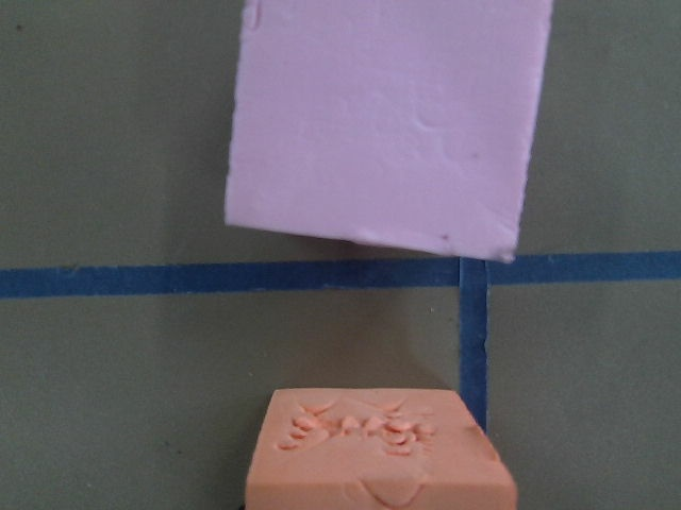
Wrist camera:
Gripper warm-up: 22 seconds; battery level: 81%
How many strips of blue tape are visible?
Two strips
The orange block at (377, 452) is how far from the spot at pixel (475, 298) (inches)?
3
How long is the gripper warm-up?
The gripper warm-up is 22 seconds.
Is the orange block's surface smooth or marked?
The orange block's surface is marked with dents and grooves.
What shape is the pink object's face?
Roughly rectangular
